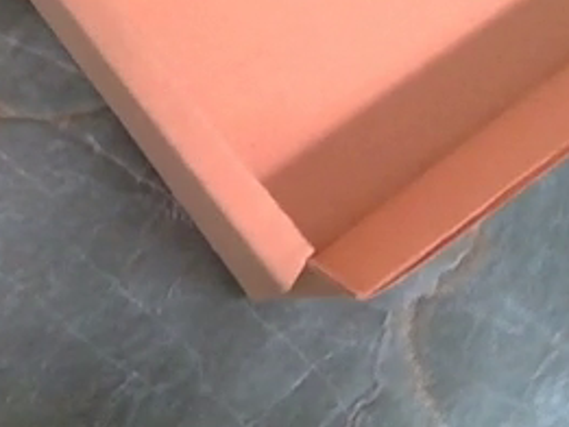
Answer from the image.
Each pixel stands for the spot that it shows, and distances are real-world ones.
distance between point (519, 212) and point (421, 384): 3.5 cm.
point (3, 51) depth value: 14.1 cm.
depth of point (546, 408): 14.9 cm.
